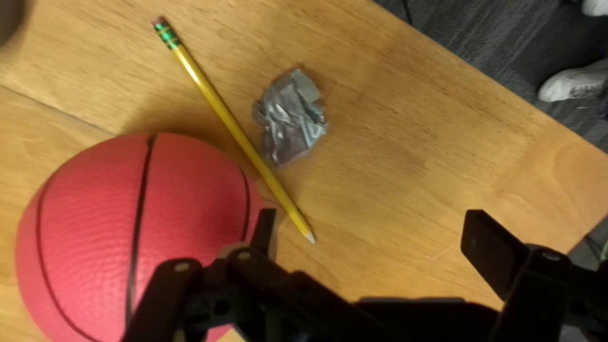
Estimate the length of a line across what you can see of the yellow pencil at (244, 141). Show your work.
Physical span ~ 18.1 cm
Edges: (156, 19), (315, 240)
Apparent span = sqrt((315 - 156)**2 + (240 - 19)**2) = 272 px
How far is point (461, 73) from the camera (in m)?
0.223
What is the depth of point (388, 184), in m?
0.254
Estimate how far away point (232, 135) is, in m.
0.229
